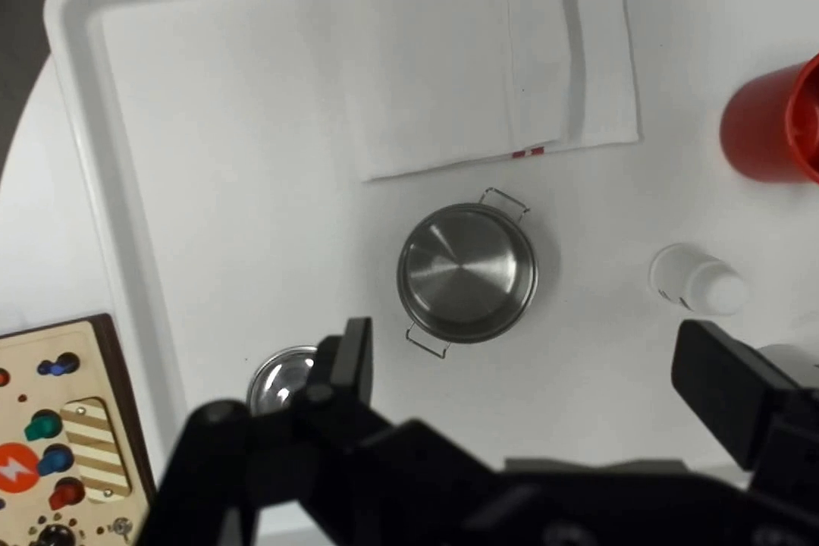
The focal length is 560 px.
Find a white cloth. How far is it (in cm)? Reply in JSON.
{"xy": [487, 78], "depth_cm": 39.3}
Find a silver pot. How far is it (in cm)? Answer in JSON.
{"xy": [467, 260], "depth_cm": 41.8}
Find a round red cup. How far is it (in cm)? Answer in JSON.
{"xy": [811, 118], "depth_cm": 40.7}
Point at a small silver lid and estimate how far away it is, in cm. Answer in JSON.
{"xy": [279, 380], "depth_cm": 43.5}
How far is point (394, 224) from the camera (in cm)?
42.1
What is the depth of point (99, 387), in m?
0.411
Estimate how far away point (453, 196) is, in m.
0.419
